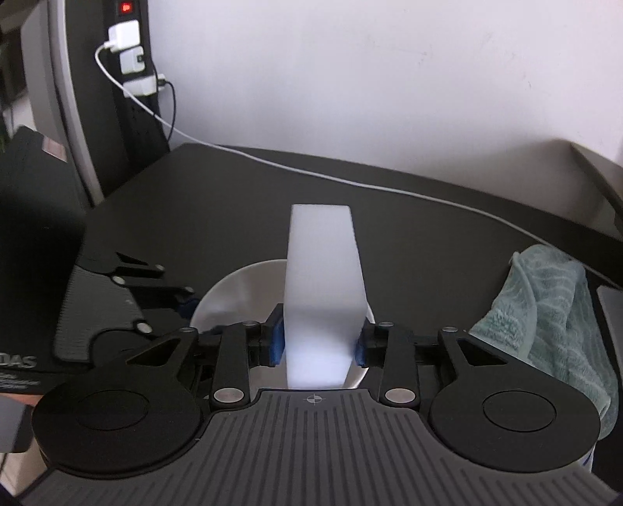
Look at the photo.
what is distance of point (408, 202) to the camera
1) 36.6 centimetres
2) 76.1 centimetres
1)
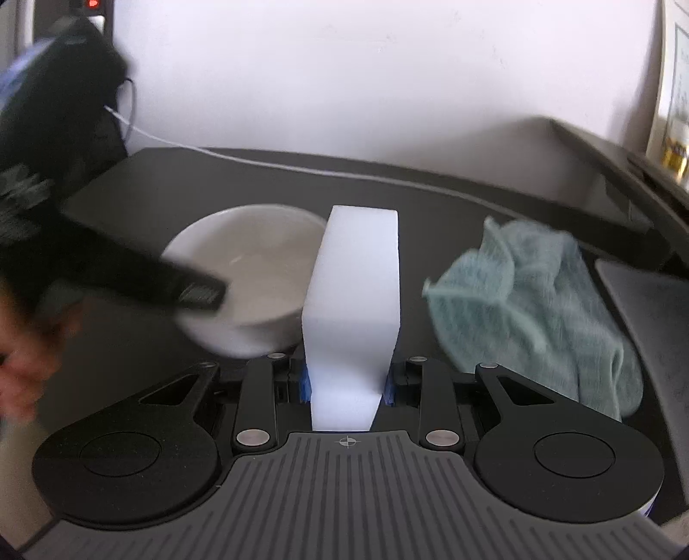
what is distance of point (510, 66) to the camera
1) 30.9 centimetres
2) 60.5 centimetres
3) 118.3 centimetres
1)
